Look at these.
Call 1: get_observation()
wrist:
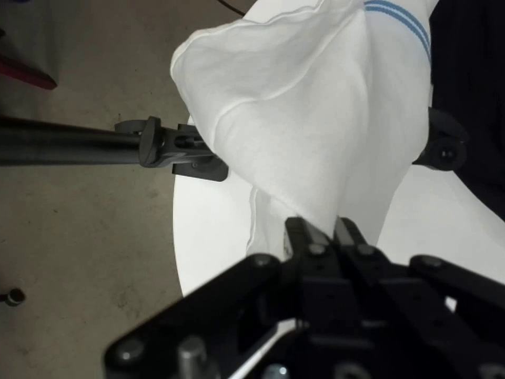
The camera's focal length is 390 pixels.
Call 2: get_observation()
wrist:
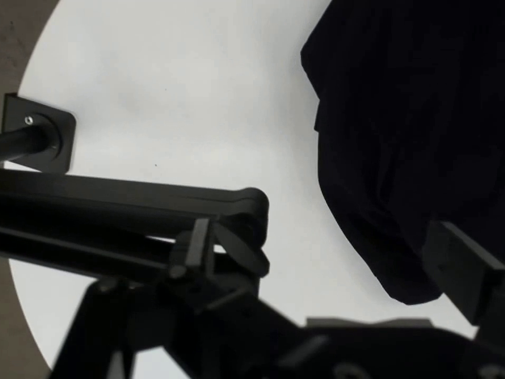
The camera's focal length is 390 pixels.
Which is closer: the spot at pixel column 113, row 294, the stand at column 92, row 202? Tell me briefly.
The spot at pixel column 113, row 294 is the nearer one.
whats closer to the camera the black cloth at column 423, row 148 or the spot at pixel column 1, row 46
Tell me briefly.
It's the black cloth at column 423, row 148.
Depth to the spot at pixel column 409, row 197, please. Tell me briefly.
0.37 meters.
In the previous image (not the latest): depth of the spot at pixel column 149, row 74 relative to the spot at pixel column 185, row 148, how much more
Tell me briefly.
The spot at pixel column 149, row 74 is 1.10 meters farther back.
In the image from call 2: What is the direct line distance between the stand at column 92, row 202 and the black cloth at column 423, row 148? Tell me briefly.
It comes to 0.28 meters.
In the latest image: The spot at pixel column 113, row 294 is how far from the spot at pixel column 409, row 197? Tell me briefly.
Close to 0.32 meters.
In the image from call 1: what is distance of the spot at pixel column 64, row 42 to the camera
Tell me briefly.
That's 1.49 meters.
